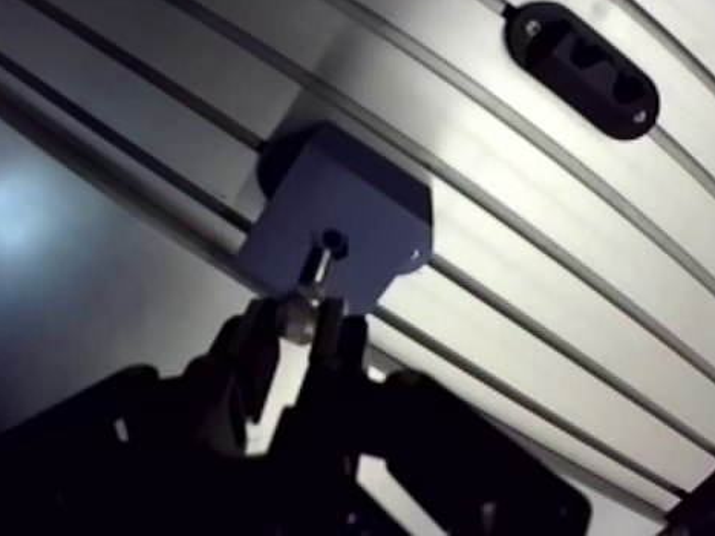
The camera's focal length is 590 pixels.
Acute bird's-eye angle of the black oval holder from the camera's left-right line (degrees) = 33 deg
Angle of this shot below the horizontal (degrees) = 66 deg
